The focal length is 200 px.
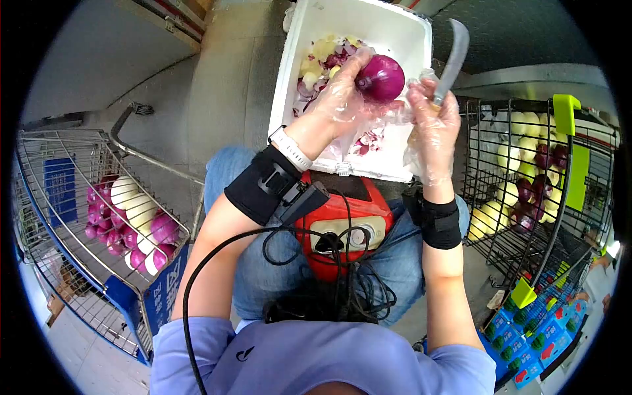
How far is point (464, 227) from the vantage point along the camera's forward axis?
339mm

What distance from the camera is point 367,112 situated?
0.28 metres

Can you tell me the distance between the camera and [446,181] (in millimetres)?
240

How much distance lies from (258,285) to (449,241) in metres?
0.34

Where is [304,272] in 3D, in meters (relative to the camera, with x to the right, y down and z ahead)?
(-0.031, 0.157, 0.377)

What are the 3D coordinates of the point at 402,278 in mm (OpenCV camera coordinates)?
(169, 176, 366)

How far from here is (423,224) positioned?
305 mm

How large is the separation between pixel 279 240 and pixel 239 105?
0.70 m

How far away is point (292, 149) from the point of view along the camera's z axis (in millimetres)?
235

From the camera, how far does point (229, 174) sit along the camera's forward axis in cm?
28.2

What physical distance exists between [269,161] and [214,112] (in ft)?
2.48

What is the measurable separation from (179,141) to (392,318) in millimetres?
1086

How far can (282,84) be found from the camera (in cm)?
48.0

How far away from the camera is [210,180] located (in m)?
0.29

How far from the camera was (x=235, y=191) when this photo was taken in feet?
0.79

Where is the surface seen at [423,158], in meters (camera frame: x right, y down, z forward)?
(0.135, -0.046, 0.238)
